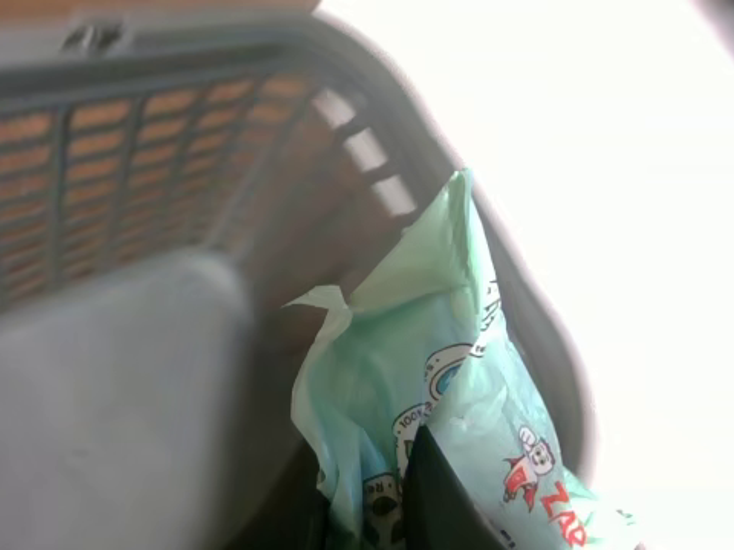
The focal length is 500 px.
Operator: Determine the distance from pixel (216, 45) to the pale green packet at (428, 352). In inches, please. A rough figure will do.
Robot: 9
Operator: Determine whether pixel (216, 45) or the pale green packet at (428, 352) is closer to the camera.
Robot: pale green packet at (428, 352)
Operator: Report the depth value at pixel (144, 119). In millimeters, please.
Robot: 263
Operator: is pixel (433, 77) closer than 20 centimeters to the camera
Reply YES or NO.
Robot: NO
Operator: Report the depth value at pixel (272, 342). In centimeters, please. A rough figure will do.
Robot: 46
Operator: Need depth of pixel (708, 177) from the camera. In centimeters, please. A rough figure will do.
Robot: 43
